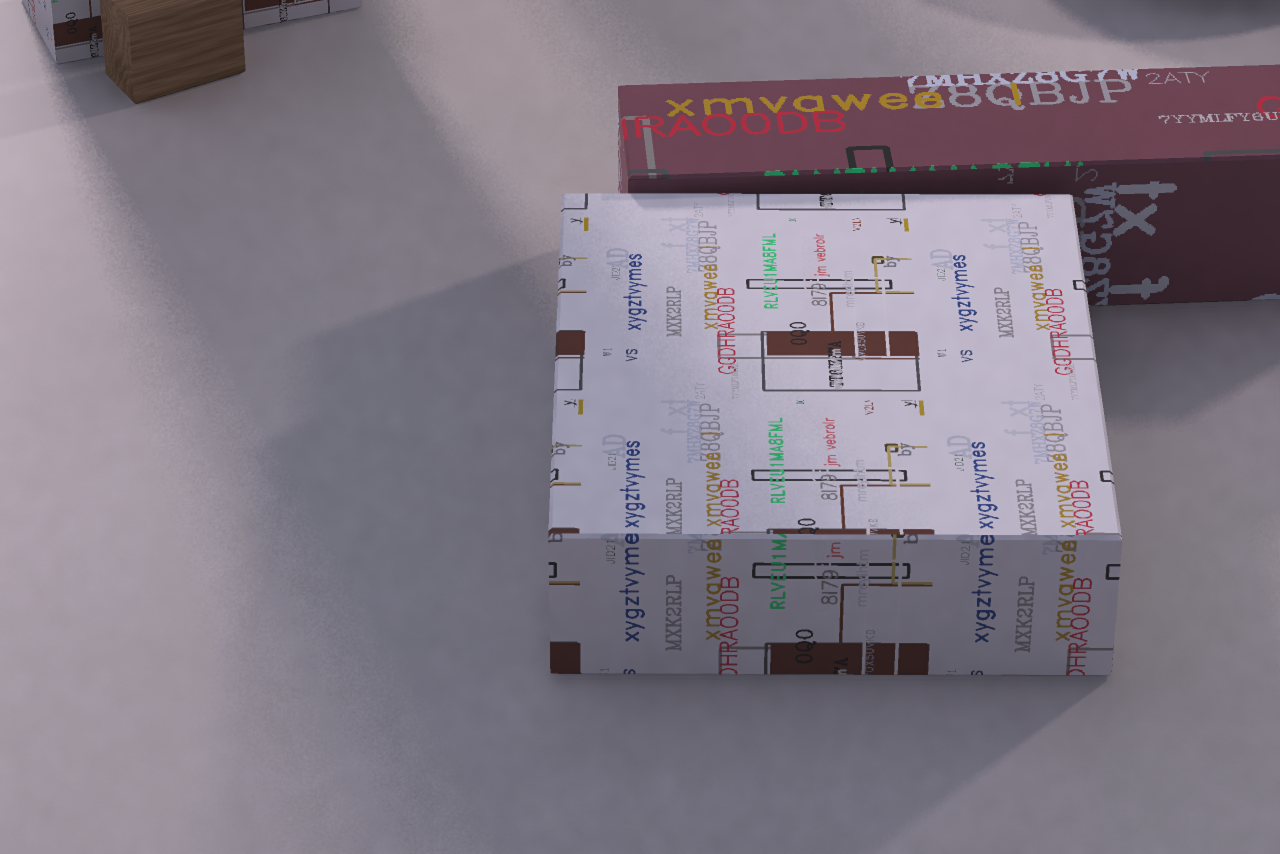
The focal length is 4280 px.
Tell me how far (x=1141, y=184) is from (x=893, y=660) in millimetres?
169

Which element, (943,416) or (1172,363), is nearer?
(943,416)

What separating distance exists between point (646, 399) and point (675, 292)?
4.5 centimetres

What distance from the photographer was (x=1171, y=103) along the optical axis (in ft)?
3.56

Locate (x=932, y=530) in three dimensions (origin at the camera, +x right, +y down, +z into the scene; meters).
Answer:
(0.064, 0.023, 0.942)

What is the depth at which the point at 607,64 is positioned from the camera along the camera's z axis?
1186 mm

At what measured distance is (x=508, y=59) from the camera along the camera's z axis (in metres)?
1.19

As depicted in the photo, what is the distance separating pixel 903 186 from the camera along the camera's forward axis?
3.482ft

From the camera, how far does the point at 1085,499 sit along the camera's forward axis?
951 millimetres

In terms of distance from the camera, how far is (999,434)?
972 mm

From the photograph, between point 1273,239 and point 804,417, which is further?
point 1273,239

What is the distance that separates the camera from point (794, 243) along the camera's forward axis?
3.404 ft

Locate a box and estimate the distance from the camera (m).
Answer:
(828, 438), 0.971 m

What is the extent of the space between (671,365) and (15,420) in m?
0.17

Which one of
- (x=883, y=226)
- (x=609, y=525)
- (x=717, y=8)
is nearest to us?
(x=609, y=525)

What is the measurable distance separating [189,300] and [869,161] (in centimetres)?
17.7

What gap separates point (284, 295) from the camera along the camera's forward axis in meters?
1.09

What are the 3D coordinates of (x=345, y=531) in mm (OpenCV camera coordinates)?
(-69, 25, 1008)
